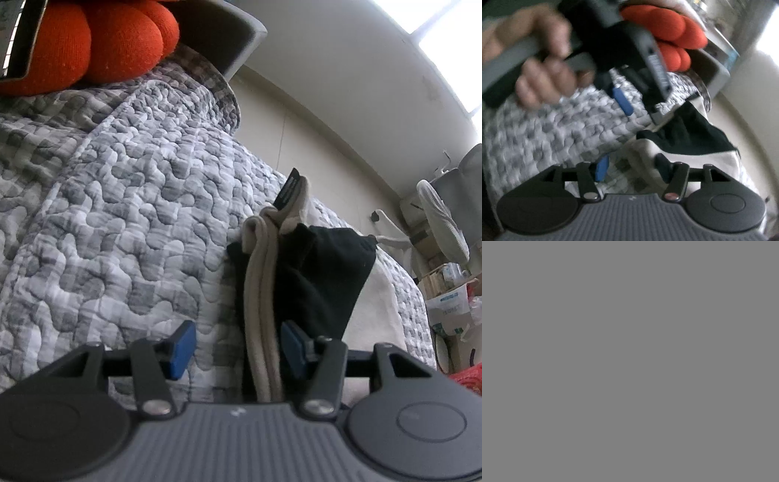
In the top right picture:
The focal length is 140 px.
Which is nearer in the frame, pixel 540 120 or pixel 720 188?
pixel 720 188

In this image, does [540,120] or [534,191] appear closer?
[534,191]

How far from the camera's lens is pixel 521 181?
0.380ft

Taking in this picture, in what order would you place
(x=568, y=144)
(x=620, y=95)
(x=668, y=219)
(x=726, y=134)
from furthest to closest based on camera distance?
(x=726, y=134) → (x=620, y=95) → (x=568, y=144) → (x=668, y=219)

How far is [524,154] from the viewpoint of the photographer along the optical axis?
0.456ft

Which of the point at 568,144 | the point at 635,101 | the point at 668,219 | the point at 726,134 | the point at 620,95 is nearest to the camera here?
the point at 668,219

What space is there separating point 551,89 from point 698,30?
0.501 meters

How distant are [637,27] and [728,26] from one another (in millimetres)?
1983

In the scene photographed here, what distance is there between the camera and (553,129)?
0.182m

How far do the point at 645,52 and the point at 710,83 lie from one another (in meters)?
0.551

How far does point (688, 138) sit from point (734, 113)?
1946 millimetres

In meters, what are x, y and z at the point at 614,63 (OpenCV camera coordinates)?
(-0.015, -0.057, 0.123)

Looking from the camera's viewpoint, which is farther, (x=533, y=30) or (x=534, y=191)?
(x=533, y=30)

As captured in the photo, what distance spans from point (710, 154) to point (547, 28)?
258mm

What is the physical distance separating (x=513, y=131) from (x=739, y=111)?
2.207 meters

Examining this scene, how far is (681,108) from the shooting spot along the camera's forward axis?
0.231 m

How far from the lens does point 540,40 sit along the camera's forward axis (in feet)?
0.257

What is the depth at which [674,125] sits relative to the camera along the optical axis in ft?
0.698

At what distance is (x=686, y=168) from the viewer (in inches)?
3.33

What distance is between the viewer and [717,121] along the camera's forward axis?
49.83 inches

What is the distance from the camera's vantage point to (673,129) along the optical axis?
208 mm

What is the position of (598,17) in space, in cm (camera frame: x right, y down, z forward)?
(-2.5, -8.2, 8.2)

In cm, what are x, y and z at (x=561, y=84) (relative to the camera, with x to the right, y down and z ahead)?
(-6.0, -3.2, 10.4)
